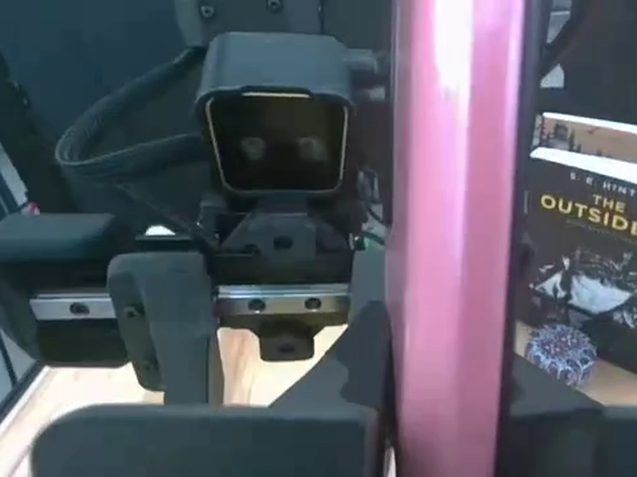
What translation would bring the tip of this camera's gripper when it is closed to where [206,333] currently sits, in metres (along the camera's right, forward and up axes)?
(-0.060, 0.047, -0.014)

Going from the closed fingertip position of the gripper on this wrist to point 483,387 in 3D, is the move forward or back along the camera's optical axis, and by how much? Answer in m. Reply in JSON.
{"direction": "back", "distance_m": 0.053}

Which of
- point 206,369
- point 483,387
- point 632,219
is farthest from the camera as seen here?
point 632,219

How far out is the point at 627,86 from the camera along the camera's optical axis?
1196 millimetres

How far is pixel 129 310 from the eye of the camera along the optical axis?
0.521 ft

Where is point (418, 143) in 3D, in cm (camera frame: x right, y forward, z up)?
(1.3, 5.3, 1.2)

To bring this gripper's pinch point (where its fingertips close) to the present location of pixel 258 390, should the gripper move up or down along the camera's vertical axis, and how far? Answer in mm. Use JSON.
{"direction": "down", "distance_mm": 146}

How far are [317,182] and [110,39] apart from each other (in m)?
1.107

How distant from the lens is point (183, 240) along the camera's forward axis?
159 millimetres

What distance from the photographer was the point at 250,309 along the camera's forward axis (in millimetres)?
164

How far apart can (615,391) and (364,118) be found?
1.365 feet

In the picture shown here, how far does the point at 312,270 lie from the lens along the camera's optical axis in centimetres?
17.0

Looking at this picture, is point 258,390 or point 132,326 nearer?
point 132,326

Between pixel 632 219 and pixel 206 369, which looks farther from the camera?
pixel 632 219

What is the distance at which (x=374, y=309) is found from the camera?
98 millimetres

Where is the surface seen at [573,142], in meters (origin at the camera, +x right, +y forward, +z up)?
(0.251, 0.400, 0.095)

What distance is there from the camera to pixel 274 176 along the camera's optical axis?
0.156 metres

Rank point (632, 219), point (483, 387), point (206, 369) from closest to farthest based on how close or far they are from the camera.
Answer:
point (483, 387), point (206, 369), point (632, 219)

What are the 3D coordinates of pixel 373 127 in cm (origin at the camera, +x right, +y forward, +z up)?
(2.0, 15.1, 3.9)

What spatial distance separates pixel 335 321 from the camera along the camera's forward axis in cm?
17.1

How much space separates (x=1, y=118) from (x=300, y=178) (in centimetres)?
50.0

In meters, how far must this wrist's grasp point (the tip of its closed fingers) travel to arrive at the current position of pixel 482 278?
0.057

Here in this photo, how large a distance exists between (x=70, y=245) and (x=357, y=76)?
11.5cm

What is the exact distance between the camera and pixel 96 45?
41.81 inches

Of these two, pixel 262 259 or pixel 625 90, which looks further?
pixel 625 90

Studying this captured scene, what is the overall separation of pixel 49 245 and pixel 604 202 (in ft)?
1.265

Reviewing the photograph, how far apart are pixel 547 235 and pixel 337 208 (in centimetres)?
32.9
